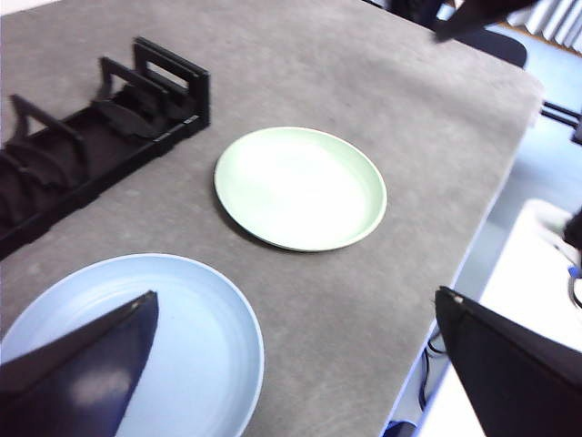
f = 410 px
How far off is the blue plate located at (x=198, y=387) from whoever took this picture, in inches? 13.2in
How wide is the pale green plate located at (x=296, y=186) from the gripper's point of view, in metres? 0.207m
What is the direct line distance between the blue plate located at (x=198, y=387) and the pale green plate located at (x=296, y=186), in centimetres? 25.6cm
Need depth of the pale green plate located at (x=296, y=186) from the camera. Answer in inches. 19.8in
